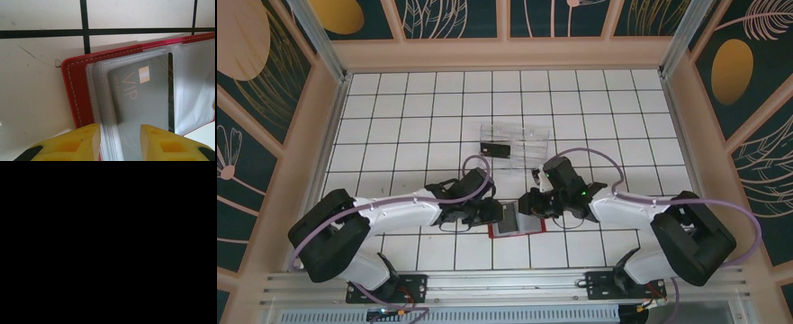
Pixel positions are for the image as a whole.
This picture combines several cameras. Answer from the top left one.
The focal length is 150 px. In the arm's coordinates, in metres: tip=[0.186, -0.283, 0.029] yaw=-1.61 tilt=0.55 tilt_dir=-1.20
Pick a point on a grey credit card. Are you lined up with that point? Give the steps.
Grey credit card: at (143, 99)
Where the gripper would land: (114, 124)
Gap right in the image ≈ 0.023 m
Gap up in the image ≈ 0.014 m
Image right, in the arm's axes = (cos(yaw), sin(yaw)) = (cos(-1.61), sin(-1.61)) = (-0.039, -0.999)
Image up, in the arm's axes = (-sin(yaw), cos(yaw)) = (0.999, -0.039)
Move = gap right × image right + gap up × image up = 0.023 × (-0.039, -0.999) + 0.014 × (0.999, -0.039) = (0.013, -0.024) m
New position = tip + move = (0.186, -0.283) + (0.013, -0.024) = (0.199, -0.307) m
Distance to move = √(0.013² + (-0.024)²) = 0.027 m
Lined up (within 0.02 m)? 0.027 ≥ 0.02, so no
